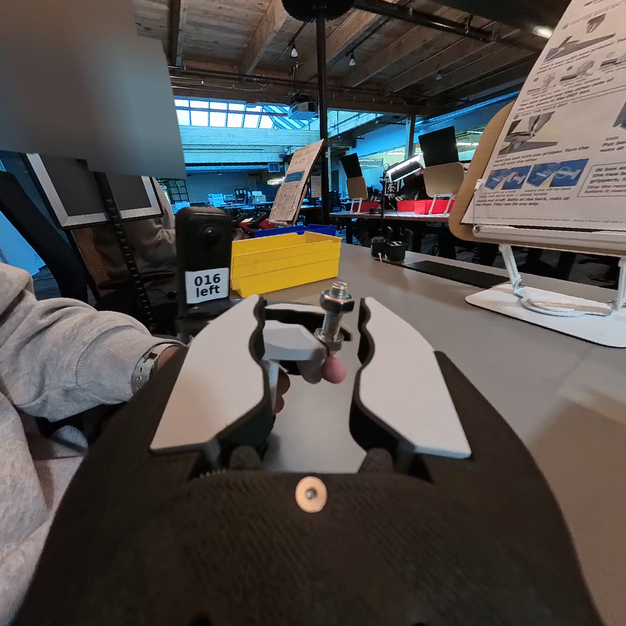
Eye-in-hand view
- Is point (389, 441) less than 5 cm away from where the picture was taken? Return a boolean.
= false
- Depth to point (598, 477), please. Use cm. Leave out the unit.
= 19.9
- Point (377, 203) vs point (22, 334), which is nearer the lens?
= point (22, 334)
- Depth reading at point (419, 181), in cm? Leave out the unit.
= 273.8
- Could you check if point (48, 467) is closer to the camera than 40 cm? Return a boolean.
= true
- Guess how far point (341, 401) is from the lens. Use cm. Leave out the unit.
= 28.9
